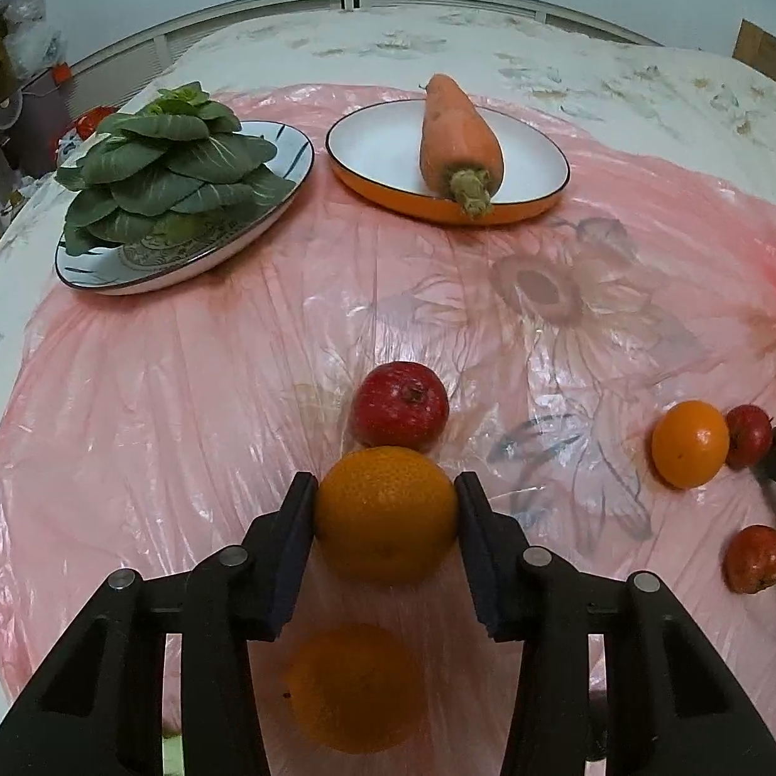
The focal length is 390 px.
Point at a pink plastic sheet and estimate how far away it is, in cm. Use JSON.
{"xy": [161, 420], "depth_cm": 14.1}
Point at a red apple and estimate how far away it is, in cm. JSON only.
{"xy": [399, 405], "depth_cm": 12.2}
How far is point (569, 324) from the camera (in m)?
0.169
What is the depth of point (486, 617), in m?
0.069
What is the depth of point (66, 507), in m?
0.113
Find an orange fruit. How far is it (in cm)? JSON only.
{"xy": [385, 508], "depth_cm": 9.7}
